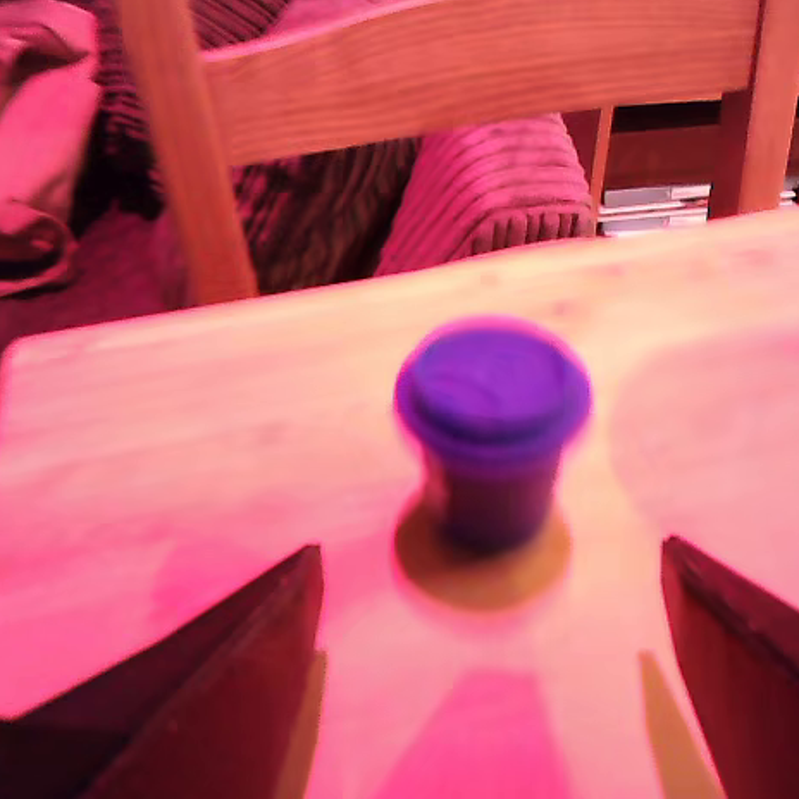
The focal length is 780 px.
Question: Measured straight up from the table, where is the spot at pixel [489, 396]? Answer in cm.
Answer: It's 4.5 centimeters up.

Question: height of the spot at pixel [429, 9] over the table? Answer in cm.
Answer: Its height is 2.1 centimeters.

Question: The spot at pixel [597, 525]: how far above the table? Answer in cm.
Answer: It's 0.0 centimeters up.

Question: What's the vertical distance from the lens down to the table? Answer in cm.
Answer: The camera is at 13.7 centimeters.

